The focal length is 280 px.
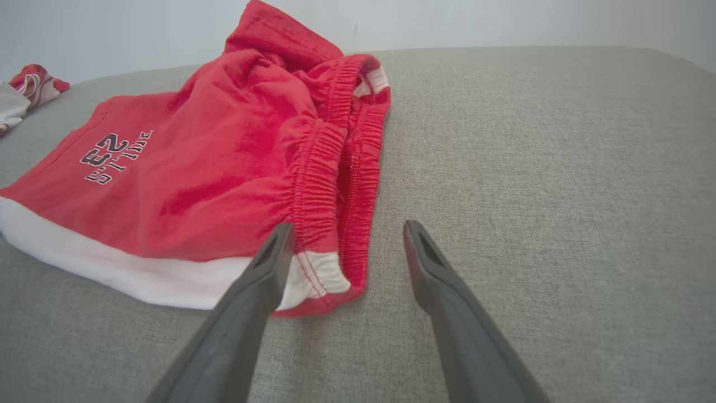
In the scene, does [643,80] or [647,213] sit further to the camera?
[643,80]

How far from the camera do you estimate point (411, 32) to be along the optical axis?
0.512m

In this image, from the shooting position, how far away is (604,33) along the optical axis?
1.512 feet

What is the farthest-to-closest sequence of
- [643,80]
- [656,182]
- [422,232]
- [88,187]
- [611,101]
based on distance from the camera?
[643,80] → [611,101] → [88,187] → [656,182] → [422,232]

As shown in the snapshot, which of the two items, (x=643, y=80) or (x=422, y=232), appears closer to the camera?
(x=422, y=232)

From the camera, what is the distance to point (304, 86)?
0.614 feet

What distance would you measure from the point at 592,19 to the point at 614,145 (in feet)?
1.465

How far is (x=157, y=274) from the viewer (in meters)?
0.146

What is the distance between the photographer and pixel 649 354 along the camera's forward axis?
102 mm

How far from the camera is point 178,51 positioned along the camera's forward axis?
59.8 centimetres

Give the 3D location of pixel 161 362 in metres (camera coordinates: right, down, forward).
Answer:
(-0.093, 0.077, 0.127)

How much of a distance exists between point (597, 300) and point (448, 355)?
0.096 meters

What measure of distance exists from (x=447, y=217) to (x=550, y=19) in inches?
20.86

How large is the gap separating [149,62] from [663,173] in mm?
879

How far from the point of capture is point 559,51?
32.4cm

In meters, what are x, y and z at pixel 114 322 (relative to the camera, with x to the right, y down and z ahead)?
(-0.129, 0.065, 0.140)

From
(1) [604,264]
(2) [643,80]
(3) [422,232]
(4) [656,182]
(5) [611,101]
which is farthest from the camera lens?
(2) [643,80]

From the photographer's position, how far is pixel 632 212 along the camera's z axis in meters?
0.144

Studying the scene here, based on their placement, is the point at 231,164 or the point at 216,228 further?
the point at 231,164

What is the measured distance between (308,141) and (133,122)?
202 mm

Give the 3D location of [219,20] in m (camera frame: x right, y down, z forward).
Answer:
(-0.280, -0.364, 0.545)

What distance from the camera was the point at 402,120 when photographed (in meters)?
0.219

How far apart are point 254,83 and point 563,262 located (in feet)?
0.715
